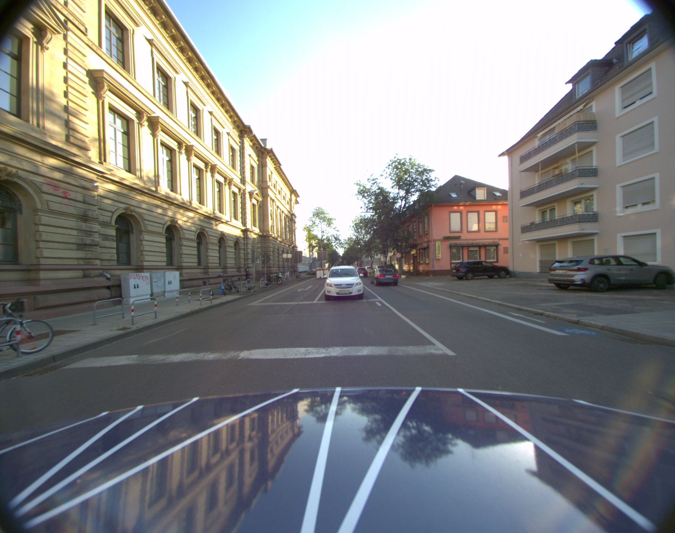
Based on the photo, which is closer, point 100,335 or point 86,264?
point 100,335

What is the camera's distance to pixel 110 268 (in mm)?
10414

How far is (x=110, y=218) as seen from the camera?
34.3 ft

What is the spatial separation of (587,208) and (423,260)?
15924 mm

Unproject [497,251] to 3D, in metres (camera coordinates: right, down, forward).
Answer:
(18.21, -2.02, 27.27)

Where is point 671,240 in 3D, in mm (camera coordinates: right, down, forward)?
(15206, -1290, 10834)

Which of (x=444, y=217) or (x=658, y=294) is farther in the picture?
(x=444, y=217)

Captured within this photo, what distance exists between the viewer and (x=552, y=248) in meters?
17.1

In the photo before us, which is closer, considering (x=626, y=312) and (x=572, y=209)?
(x=626, y=312)

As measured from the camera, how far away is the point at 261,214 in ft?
96.6

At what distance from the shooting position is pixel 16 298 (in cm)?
699

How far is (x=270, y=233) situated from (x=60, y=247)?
21928mm

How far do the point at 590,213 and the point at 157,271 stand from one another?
25.9 meters

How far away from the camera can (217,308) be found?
1063 cm

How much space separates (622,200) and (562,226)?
267 centimetres

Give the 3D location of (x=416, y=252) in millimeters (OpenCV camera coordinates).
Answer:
(10444, -2186, 31868)

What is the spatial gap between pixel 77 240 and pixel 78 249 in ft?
1.19

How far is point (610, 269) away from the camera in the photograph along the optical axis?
10.3 meters

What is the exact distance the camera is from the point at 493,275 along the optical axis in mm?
20053

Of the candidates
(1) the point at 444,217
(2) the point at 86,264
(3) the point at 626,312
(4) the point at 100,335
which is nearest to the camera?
(4) the point at 100,335

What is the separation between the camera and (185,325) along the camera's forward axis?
25.3 feet

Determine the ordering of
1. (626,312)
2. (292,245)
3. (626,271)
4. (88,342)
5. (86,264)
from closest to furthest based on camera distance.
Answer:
(88,342) → (626,312) → (86,264) → (626,271) → (292,245)

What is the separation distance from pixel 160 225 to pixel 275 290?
8535mm
